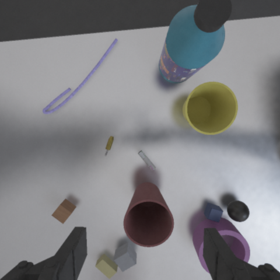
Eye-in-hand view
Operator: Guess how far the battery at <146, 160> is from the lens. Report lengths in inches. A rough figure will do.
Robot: 15 in.
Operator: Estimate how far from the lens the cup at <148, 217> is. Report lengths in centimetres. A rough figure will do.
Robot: 37 cm.
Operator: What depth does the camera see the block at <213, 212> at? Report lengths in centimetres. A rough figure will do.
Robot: 39 cm.
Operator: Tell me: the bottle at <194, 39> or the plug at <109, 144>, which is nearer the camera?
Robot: The bottle.
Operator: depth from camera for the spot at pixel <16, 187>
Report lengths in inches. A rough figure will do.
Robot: 16 in.
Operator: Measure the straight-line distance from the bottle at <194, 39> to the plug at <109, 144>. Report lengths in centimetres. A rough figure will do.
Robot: 24 cm.
